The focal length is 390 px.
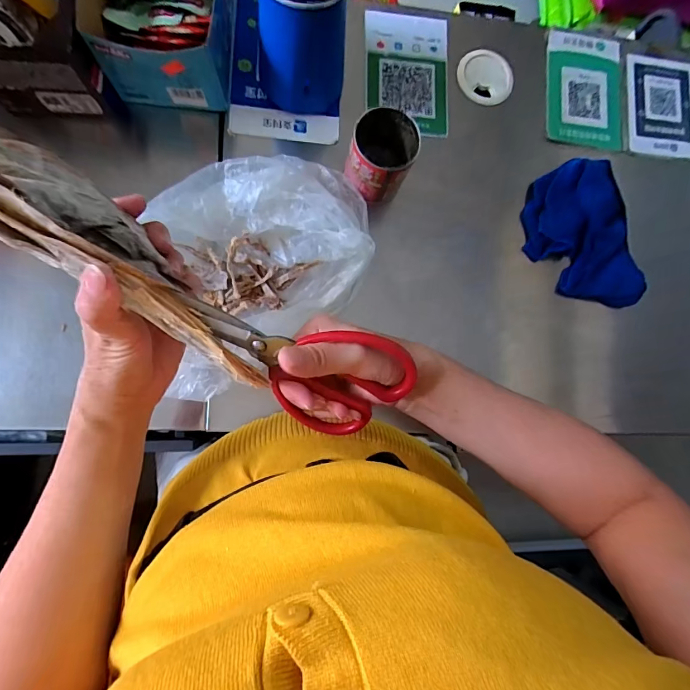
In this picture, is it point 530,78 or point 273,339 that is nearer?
point 273,339

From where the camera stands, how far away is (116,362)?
0.246 meters

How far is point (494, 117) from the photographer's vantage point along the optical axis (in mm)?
477

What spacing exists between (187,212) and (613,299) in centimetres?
46.6

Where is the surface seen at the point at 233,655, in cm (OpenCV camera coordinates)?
(-3.8, 10.4, 13.2)

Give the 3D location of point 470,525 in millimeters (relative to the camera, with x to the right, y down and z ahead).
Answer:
(81, 117, 255)

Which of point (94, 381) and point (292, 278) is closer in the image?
point (94, 381)

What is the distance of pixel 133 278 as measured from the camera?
0.740 ft

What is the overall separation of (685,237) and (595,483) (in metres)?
0.505

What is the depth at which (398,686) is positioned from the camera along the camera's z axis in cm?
12.4

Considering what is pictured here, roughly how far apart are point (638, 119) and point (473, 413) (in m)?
0.480

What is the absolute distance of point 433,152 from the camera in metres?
0.455

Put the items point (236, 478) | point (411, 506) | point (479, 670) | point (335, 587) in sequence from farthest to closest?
point (236, 478), point (411, 506), point (335, 587), point (479, 670)

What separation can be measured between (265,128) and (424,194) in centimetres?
18.9

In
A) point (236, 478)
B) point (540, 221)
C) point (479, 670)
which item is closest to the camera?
point (479, 670)

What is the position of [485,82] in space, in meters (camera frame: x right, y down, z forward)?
(0.168, -0.314, 0.471)

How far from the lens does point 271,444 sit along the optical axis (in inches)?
12.47

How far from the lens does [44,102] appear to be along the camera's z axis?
38.1 centimetres

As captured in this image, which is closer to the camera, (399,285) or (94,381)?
(94,381)

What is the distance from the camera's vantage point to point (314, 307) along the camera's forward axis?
15.67 inches

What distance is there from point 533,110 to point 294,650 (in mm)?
581

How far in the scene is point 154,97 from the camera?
0.401 metres

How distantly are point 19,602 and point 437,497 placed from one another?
252mm
